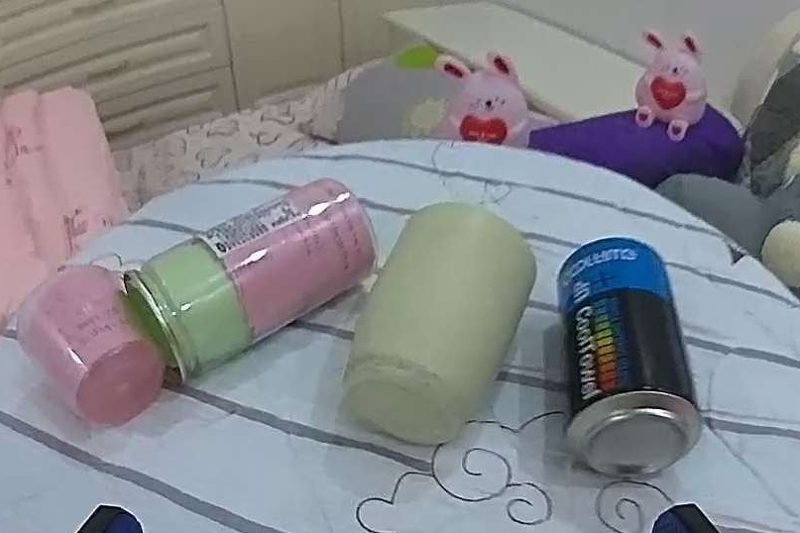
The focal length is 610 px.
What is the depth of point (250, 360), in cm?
33.1
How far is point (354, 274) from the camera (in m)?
0.343
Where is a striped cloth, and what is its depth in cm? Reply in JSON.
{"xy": [298, 530], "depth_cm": 25.8}
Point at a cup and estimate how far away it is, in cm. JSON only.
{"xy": [436, 329], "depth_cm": 26.5}
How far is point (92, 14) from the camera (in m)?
1.474
